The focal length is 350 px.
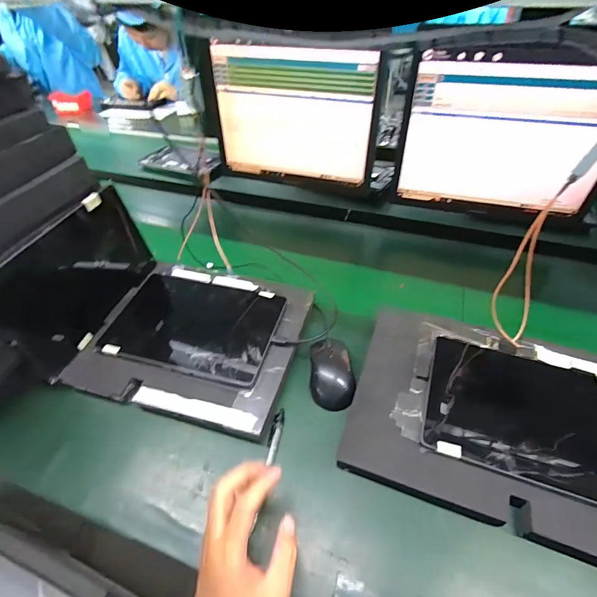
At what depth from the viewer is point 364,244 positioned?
0.852 m

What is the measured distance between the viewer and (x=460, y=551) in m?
0.366

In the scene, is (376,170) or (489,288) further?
(376,170)

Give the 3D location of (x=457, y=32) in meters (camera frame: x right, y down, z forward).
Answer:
(0.159, -0.267, 0.351)

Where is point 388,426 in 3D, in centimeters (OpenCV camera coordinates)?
(11.1, 15.9, 43.2)

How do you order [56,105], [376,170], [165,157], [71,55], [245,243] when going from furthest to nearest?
[71,55]
[56,105]
[165,157]
[376,170]
[245,243]

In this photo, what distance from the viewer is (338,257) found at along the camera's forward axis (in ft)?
2.896

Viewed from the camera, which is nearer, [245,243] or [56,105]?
[245,243]

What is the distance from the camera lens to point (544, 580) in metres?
0.349

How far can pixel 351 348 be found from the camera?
542mm

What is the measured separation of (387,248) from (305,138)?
31.1cm

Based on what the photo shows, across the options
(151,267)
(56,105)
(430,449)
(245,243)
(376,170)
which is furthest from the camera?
(56,105)

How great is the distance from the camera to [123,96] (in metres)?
1.425

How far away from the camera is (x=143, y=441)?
1.495 ft

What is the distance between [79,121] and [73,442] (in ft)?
4.976

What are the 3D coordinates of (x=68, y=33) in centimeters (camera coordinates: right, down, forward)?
(-100.6, -115.6, 152.5)

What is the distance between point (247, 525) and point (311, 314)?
333 millimetres

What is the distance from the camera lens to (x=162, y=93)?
1.442 m

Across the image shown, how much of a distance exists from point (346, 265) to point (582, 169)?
550 millimetres

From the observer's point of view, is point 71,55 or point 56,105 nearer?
point 56,105

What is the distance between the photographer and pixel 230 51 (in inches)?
26.38

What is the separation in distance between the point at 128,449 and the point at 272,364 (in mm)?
213

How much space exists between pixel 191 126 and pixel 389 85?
1.010 meters
